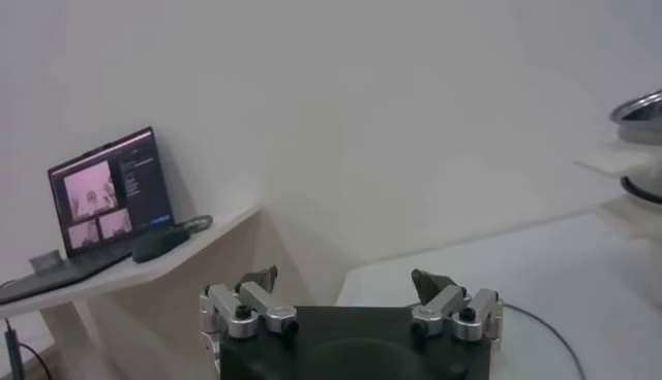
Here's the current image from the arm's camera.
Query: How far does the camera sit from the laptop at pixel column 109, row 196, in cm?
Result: 87.0 centimeters
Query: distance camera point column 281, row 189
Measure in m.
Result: 0.801 meters
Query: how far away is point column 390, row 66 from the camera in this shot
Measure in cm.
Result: 67.8 centimeters
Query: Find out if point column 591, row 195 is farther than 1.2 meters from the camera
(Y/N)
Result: N
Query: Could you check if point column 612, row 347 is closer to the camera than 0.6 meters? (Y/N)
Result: Y
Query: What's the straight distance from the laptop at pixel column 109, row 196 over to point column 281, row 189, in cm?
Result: 46.3 centimeters
